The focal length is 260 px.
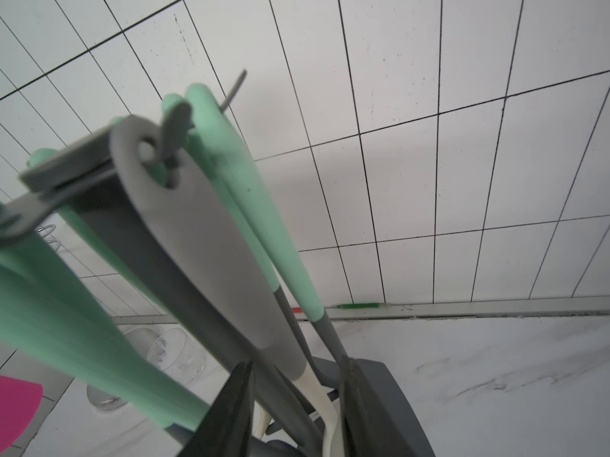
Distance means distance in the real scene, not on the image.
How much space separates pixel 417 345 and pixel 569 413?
6.36 inches

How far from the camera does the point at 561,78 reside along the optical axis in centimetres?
23.6

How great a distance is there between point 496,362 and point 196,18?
0.521 m

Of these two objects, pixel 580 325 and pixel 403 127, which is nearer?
pixel 403 127

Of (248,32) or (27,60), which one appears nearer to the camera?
(248,32)

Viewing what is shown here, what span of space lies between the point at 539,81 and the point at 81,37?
0.460 meters

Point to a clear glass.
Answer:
[173, 352]

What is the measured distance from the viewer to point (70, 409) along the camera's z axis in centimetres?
49.2

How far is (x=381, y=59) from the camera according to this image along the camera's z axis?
24.6 cm

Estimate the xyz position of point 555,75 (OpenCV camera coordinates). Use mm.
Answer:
(221, -126, 235)

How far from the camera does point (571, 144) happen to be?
26.8 cm

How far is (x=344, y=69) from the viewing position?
0.255 m

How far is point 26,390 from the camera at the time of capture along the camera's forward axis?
0.362m

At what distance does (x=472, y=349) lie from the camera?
1.225ft

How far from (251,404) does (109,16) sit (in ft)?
1.162

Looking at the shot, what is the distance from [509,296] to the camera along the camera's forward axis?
1.374 ft

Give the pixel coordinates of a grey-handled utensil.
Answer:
(209,245)

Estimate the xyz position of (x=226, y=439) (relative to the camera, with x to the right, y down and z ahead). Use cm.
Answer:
(-1.9, 4.9, 6.2)

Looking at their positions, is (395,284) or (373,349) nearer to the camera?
(373,349)
